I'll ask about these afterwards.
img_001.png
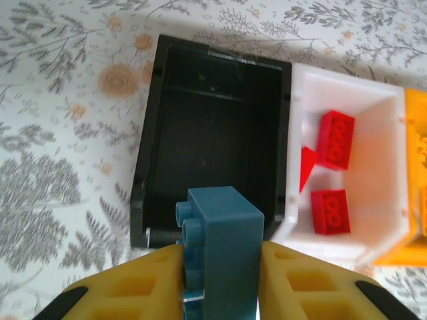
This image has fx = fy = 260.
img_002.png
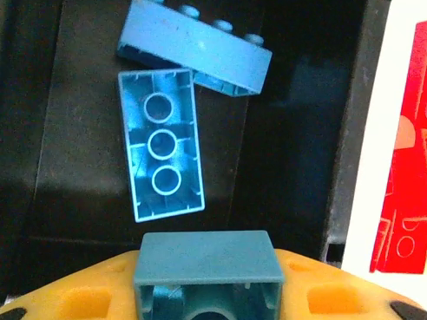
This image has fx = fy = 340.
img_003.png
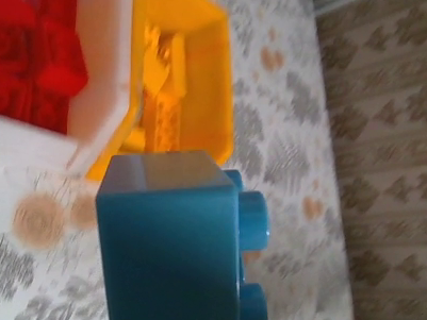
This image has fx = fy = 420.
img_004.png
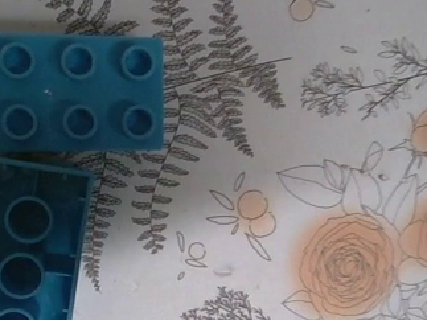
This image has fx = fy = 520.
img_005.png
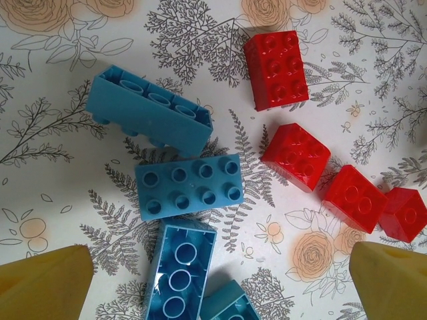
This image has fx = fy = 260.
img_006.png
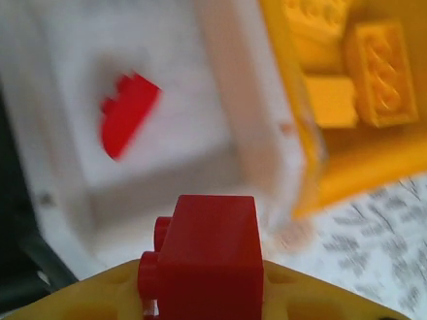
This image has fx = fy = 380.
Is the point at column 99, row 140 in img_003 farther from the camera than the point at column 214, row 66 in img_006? yes
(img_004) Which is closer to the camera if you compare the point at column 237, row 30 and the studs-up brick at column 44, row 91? studs-up brick at column 44, row 91
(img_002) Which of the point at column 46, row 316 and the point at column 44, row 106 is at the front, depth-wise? point at column 46, row 316
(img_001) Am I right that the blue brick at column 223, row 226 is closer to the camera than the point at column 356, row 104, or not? yes
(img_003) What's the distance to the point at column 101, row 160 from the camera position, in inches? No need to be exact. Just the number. 12
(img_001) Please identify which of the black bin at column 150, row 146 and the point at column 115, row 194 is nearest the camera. black bin at column 150, row 146
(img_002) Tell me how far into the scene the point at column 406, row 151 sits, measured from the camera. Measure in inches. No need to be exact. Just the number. 7
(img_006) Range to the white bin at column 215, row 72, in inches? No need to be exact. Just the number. 10
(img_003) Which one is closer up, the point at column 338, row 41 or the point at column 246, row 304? point at column 246, row 304
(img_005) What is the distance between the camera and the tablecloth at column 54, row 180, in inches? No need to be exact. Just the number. 6
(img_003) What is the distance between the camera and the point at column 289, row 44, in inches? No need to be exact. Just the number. 28
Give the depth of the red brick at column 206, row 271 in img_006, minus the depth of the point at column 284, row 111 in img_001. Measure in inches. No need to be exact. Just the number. -6
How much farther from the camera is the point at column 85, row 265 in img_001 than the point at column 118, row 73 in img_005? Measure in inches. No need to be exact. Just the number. 4
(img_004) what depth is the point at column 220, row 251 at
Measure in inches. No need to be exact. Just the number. 7
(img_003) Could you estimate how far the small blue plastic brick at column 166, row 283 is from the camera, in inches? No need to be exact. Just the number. 2
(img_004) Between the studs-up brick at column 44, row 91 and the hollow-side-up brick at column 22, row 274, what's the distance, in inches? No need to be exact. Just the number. 2
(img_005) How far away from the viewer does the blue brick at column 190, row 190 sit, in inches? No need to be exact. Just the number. 6
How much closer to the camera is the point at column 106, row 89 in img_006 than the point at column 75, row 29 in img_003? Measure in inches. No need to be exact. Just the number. 4
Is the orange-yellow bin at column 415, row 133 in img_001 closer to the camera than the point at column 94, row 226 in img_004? no
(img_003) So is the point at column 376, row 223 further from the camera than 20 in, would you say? yes
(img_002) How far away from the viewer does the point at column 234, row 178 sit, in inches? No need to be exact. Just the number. 7
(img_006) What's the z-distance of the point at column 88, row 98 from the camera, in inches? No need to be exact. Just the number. 9
